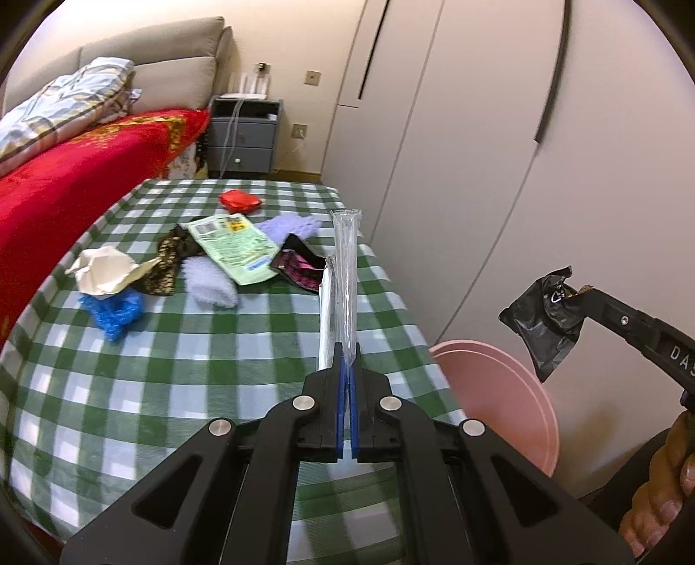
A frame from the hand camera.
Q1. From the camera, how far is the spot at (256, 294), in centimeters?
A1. 28.9 cm

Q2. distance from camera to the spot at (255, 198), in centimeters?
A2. 44.1 cm

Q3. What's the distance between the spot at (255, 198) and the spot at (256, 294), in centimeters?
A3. 23.2 cm

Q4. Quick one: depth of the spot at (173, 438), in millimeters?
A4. 142 mm

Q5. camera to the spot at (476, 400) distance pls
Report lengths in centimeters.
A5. 38.5 cm

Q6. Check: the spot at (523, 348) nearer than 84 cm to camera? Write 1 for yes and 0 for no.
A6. 1

